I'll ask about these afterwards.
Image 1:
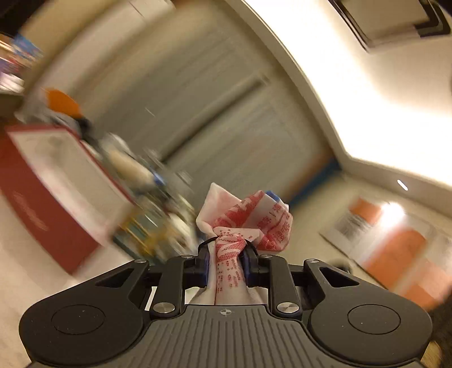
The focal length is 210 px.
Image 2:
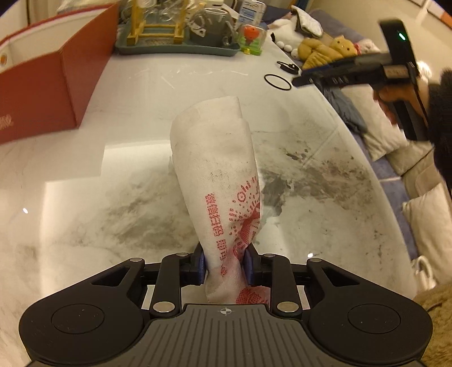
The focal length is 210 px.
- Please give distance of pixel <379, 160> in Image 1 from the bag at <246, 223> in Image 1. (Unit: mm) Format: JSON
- {"answer_mm": 2383}
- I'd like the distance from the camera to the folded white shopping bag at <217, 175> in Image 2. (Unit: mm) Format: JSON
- {"answer_mm": 132}
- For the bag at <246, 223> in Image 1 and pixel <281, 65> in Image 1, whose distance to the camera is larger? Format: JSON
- {"answer": "pixel <281, 65> in Image 1"}
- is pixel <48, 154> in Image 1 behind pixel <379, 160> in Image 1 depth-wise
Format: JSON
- {"answer": false}
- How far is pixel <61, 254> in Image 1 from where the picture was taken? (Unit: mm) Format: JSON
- {"answer_mm": 259}
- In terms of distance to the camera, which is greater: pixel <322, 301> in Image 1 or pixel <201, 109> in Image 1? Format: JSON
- {"answer": "pixel <201, 109> in Image 1"}
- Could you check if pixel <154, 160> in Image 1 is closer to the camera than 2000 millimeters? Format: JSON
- {"answer": true}
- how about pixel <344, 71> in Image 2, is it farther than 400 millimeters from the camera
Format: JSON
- {"answer": false}
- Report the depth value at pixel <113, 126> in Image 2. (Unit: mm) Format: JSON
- {"answer_mm": 212}
